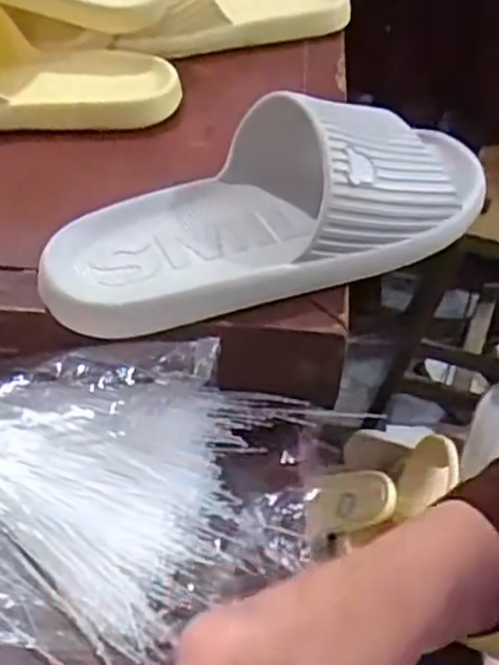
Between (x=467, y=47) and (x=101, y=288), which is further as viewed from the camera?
(x=467, y=47)

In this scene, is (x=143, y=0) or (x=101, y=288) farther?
(x=143, y=0)

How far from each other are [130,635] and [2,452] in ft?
0.390

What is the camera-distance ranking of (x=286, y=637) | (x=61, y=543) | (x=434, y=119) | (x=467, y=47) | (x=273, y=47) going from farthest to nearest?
(x=434, y=119) → (x=467, y=47) → (x=273, y=47) → (x=61, y=543) → (x=286, y=637)

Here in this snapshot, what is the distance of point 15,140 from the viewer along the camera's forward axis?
20.95 inches

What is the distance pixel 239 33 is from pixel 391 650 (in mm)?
534

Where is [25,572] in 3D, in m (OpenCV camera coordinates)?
(-0.110, 0.118, 0.377)

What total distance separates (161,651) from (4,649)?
0.237 feet

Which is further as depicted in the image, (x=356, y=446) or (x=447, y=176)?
(x=356, y=446)

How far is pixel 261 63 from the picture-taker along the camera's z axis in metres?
0.646

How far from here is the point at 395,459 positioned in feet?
4.006

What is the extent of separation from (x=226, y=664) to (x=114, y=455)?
0.175 metres

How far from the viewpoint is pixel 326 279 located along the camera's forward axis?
42.0 cm

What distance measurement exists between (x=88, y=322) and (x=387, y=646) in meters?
0.219

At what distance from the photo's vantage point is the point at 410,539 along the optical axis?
0.298 meters

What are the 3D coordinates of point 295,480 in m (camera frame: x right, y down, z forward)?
(0.024, 0.078, 0.412)

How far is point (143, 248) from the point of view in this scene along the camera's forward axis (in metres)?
0.418

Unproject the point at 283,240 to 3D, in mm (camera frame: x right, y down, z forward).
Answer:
(19, -52, 437)

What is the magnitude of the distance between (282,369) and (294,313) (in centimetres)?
3.1

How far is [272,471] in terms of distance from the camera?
1.359ft

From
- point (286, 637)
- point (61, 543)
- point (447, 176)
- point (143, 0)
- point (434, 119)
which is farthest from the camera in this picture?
point (434, 119)

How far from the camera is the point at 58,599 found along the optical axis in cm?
37.0

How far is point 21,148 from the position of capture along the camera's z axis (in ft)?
1.750
